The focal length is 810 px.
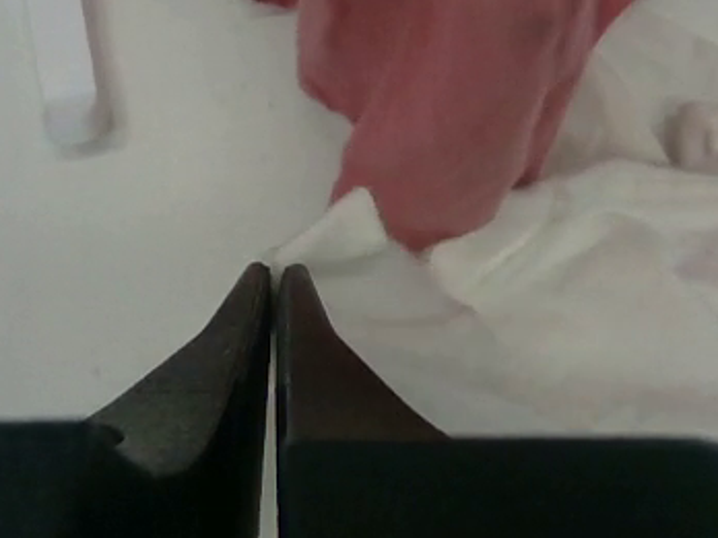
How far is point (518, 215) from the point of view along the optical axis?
0.303 meters

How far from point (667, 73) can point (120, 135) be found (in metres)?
0.281

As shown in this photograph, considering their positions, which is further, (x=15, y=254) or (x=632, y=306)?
(x=15, y=254)

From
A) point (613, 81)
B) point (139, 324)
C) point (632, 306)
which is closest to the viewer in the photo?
point (632, 306)

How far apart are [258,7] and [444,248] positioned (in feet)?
0.653

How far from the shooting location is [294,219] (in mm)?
413

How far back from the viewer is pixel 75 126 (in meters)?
0.404

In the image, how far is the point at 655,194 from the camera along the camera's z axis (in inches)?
13.04

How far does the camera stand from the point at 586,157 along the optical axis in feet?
1.247

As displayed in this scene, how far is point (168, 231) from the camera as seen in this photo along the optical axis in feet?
1.383

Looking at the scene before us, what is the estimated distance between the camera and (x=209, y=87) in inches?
16.41

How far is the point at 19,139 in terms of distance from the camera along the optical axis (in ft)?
1.410

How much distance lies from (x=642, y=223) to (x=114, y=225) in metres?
0.263

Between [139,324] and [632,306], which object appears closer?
[632,306]

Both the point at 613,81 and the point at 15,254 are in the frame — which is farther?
the point at 15,254

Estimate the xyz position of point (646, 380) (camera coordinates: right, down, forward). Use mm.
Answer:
(107, 41, 312)

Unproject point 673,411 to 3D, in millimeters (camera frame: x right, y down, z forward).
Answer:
(117, 52, 313)

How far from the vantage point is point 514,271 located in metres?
0.303

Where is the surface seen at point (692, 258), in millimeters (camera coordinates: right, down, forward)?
(131, -5, 324)

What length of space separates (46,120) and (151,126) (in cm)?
5.4

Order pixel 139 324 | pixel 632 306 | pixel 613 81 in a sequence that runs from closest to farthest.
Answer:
pixel 632 306
pixel 613 81
pixel 139 324

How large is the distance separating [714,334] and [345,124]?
0.197 m

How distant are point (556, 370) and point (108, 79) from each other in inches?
10.85
